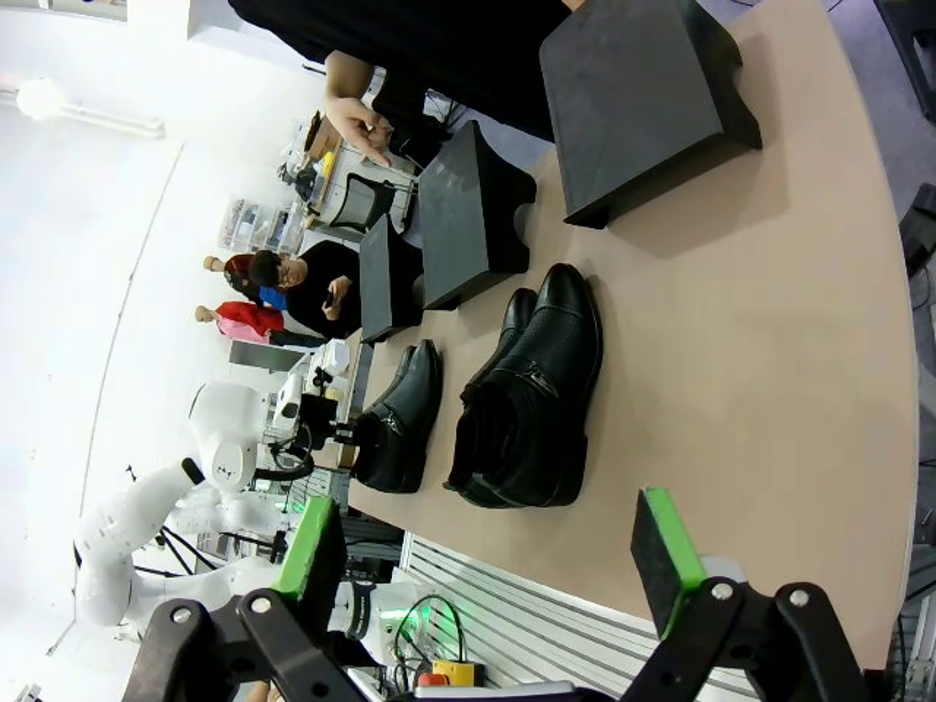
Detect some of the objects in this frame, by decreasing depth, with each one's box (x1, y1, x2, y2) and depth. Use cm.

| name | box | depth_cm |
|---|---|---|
| black office chair | [329, 173, 398, 234] | 441.2 |
| black leather shoe | [351, 341, 442, 493] | 84.6 |
| black leather shoe | [443, 288, 537, 507] | 63.1 |
| black leather shoe | [455, 263, 603, 506] | 49.3 |

